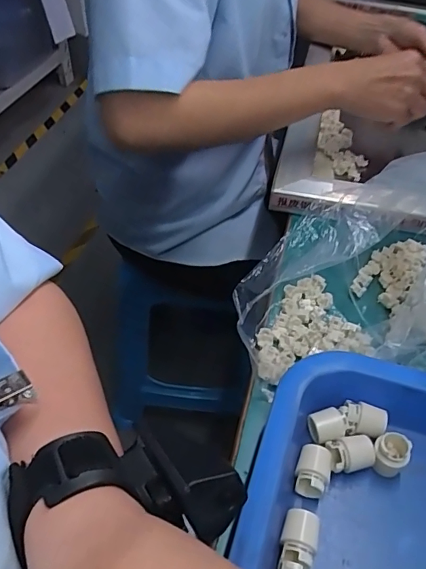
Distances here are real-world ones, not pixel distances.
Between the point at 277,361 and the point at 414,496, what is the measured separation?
0.410ft

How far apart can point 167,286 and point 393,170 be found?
449 mm

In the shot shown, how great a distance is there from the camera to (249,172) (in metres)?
0.70

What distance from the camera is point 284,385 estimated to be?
31.1 centimetres

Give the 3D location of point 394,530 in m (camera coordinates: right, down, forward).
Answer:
(0.110, 0.149, 0.279)

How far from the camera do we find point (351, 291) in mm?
403

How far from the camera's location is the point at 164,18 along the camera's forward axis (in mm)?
414

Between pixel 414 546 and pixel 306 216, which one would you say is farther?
pixel 306 216

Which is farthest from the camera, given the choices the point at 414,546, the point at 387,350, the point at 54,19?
the point at 54,19

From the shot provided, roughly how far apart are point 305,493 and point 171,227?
458 mm

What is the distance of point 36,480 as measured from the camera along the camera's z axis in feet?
0.62

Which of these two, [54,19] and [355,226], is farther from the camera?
[54,19]

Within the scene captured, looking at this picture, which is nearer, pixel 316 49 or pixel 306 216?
pixel 306 216

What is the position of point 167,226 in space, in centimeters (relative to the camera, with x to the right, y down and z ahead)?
(-6.5, -8.4, 67.2)

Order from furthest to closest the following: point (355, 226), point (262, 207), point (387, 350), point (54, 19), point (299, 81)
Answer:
point (54, 19), point (262, 207), point (299, 81), point (355, 226), point (387, 350)

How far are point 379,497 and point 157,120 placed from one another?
0.36m

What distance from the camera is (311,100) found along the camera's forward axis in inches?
18.59

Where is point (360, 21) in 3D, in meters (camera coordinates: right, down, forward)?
(0.219, -0.390, 0.685)

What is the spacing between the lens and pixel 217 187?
0.68m

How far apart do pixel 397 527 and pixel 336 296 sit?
184mm

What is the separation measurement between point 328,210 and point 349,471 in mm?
238

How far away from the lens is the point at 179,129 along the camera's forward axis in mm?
450

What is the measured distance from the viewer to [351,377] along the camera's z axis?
1.031 feet
